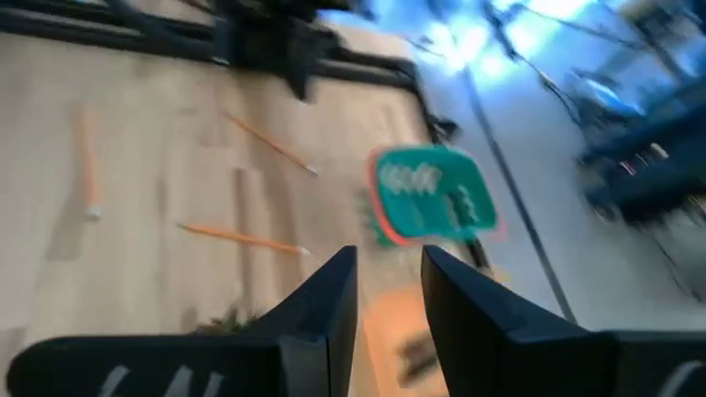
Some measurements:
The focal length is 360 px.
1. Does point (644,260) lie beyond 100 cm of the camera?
Yes
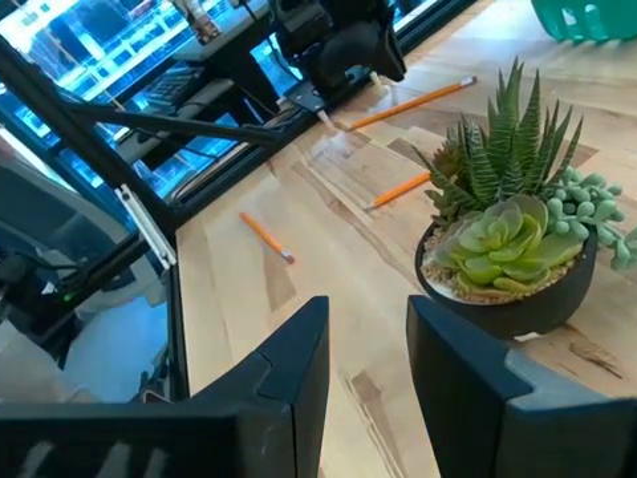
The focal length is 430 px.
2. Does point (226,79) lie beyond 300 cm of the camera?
No
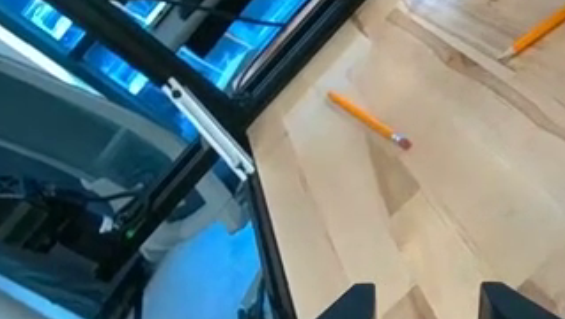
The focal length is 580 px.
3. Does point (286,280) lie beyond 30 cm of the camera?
Yes
